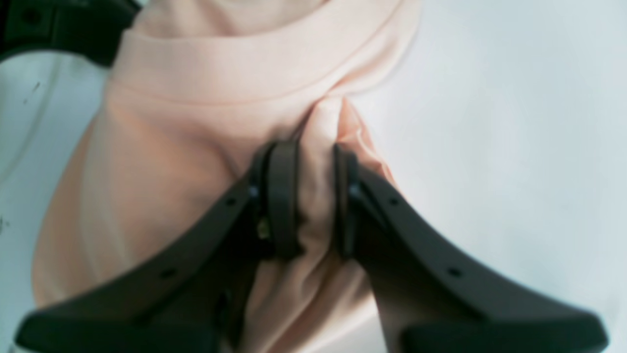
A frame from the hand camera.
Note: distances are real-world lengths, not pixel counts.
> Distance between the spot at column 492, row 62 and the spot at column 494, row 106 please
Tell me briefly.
Estimated: 21 millimetres.
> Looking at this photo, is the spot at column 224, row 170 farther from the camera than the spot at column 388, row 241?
Yes.
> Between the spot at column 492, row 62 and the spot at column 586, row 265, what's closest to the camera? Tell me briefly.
Closer: the spot at column 586, row 265
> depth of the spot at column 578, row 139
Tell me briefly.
98 millimetres, roughly.
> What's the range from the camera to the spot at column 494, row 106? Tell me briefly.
Roughly 110 millimetres from the viewpoint.
